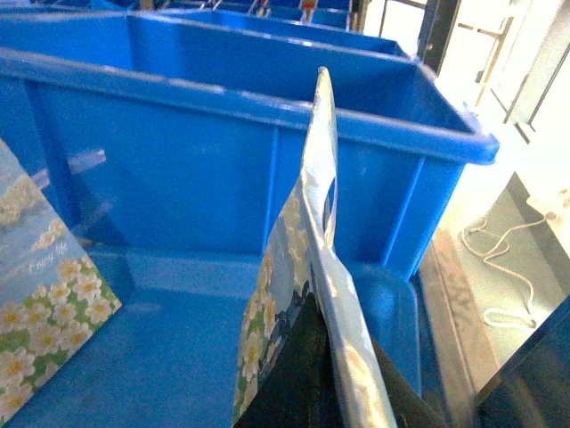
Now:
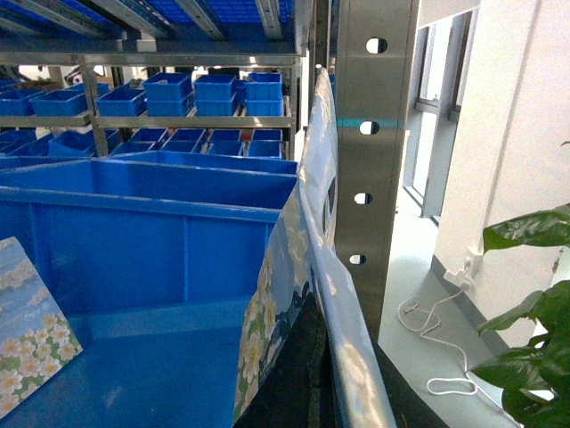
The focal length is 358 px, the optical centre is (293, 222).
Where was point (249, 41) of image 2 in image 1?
out of view
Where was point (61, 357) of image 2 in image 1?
[92, 319]
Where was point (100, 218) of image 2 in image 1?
[136, 113]
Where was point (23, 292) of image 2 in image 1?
[23, 231]
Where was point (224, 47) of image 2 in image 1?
out of view
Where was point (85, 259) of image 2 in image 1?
[118, 175]
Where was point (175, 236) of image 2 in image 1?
[258, 156]
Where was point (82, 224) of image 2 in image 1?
[108, 120]
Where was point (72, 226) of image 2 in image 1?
[94, 123]
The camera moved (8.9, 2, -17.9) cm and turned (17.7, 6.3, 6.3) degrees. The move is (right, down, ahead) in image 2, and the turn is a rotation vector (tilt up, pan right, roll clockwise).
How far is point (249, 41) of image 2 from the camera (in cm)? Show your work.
Match in image 1: out of view, so can't triangulate
Estimated depth ≈ 92.5 cm
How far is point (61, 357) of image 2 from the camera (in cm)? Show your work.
Match in image 1: (92, 319)
Lens distortion: small
Without the rotation = (92, 319) rotated by (-17.7, -6.3, -6.3) degrees = (18, 499)
Parallax in y = 499 - 357 = 142 px
Pixels from centre = 499 - 222 = 277 px
Depth = (focal length × move down - pixels from centre × move ahead) / parallax = (358 × 2 - 277 × (-17.9)) / 142 = (716 - (-4958.3)) / 142 = 5674.3 / 142 = 40.0 cm
